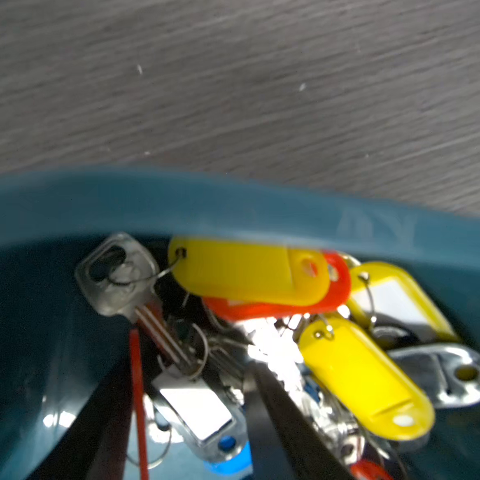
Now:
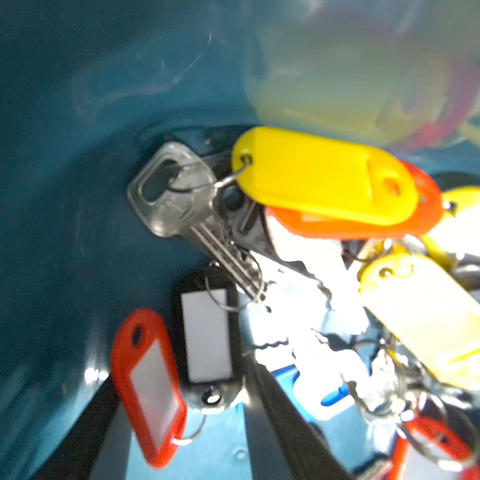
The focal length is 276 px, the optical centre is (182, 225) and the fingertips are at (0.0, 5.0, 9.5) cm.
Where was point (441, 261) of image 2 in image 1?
[361, 322]
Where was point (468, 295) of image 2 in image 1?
[385, 355]
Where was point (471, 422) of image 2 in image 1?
[402, 464]
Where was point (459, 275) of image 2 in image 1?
[377, 335]
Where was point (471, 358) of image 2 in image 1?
[393, 410]
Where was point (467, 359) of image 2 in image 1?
[390, 411]
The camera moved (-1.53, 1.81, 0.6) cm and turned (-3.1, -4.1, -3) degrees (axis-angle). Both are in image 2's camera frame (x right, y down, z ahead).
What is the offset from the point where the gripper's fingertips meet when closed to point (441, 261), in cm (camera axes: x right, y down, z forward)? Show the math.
Match in image 1: (361, 322)
Lens distortion: small
Corrected for the turn = (361, 322) rotated by (3.1, 4.1, 3) degrees = (381, 320)
Disparity in x = 381 − 441 = -60 px
Pixels from centre = 381 − 182 = 199 px
Depth = (focal length × move right − pixels from centre × move ahead) ÷ disparity = (276 × (-1.53) − 199 × 0.6) ÷ (-60) = (-422.28 − 119.4) ÷ (-60) = -541.68 ÷ (-60) = 9.0 cm
Right of the camera = (x − centre x) × depth ÷ focal length = (441 − 182) × 9.0 ÷ 276 = 8.4 cm
Down from the camera = (y − centre y) × depth ÷ focal length = (261 − 225) × 9.0 ÷ 276 = 1.2 cm
From the fingertips = (right, down, depth) − fingertips = (8.4, 1.2, 9.0) − (0.0, 5.0, 9.5) = (8.4, -3.8, -0.5) cm
Between the fingers? no
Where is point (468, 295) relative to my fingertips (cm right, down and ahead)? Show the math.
Match in image 1: (385, 355)
Lens distortion: small
Corrected for the turn = (385, 355) rotated by (3.1, 4.1, 3) degrees = (404, 355)
Disparity in x = 404 − 468 = -64 px
Pixels from centre = 404 − 182 = 222 px
Depth = (focal length × move right − pixels from centre × move ahead) ÷ disparity = (276 × (-1.53) − 222 × 0.6) ÷ (-64) = (-422.28 − 133.2) ÷ (-64) = -555.48 ÷ (-64) = 8.7 cm
Right of the camera = (x − centre x) × depth ÷ focal length = (468 − 182) × 8.7 ÷ 276 = 9.0 cm
Down from the camera = (y − centre y) × depth ÷ focal length = (295 − 225) × 8.7 ÷ 276 = 2.2 cm
From the fingertips = (right, down, depth) − fingertips = (9.0, 2.2, 8.7) − (0.0, 5.0, 9.5) = (9.0, -2.8, -0.8) cm
Between the fingers? no
